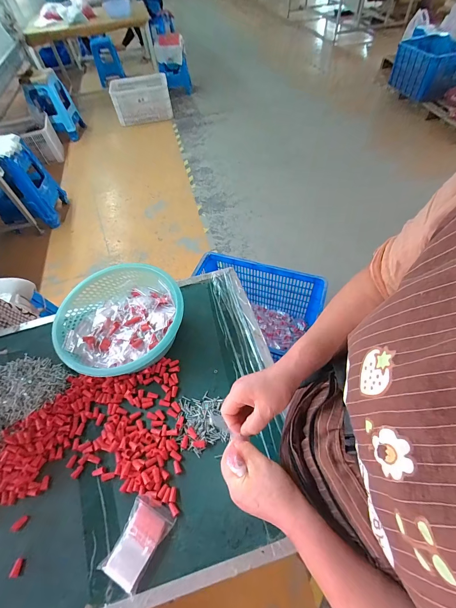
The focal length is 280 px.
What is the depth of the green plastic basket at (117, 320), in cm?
63.3
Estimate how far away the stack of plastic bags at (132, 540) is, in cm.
45.6
